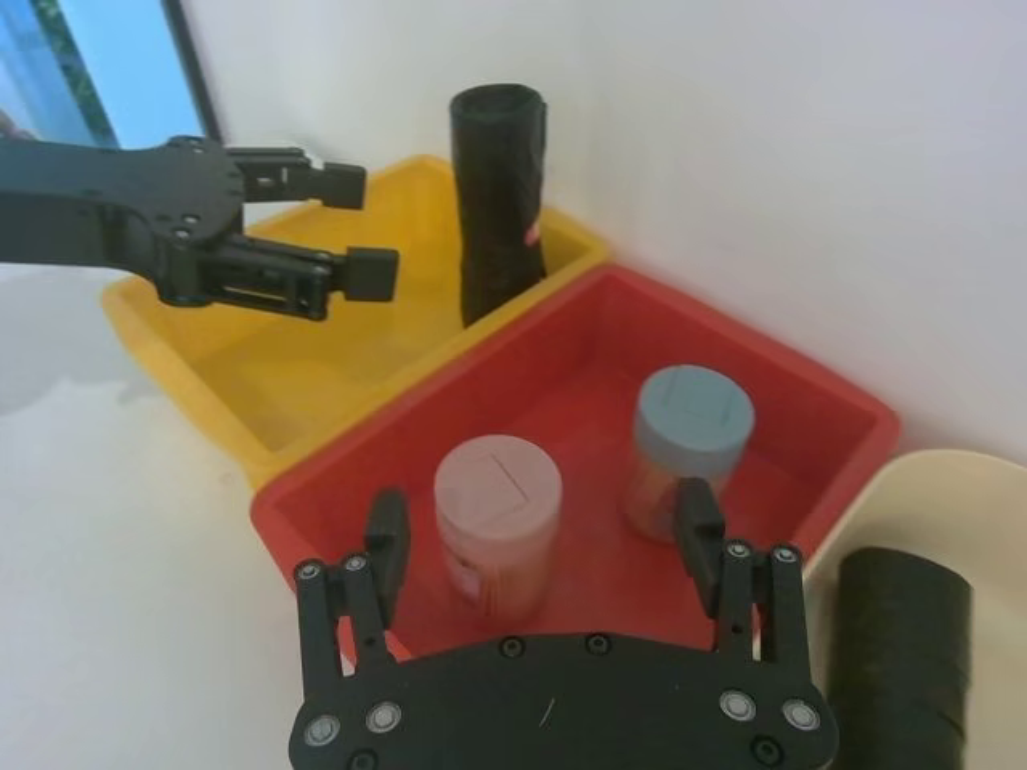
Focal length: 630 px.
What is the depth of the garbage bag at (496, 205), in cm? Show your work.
Real size ≈ 4.3 cm
Endpoints: (458, 205), (539, 205)
Apparent size = 539 - 458 = 81 px
Depth = focal length * real size / apparent size = 630 * 4.3 / 81 = 33.4 cm
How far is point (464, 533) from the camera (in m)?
0.231
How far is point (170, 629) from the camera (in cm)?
28.7
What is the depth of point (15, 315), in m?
0.423
